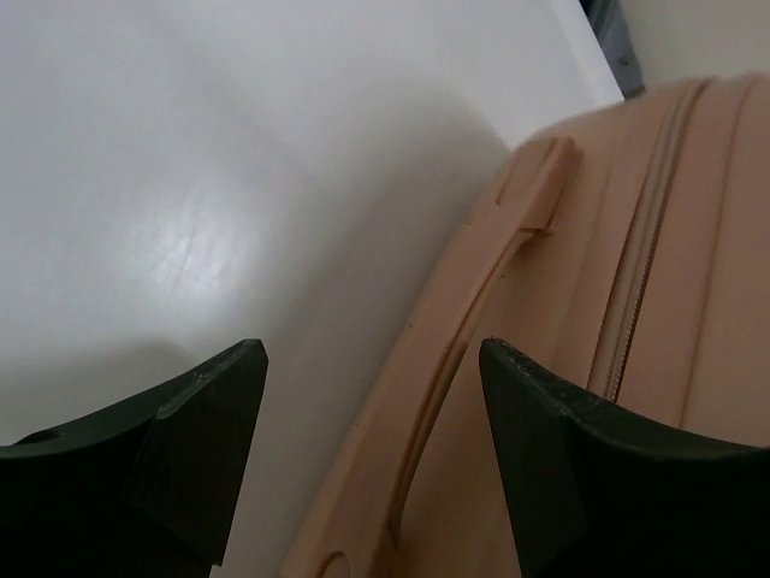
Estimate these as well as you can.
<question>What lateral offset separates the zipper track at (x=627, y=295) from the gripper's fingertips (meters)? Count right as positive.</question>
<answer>0.084</answer>
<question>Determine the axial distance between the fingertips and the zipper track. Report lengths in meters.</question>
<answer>0.015</answer>
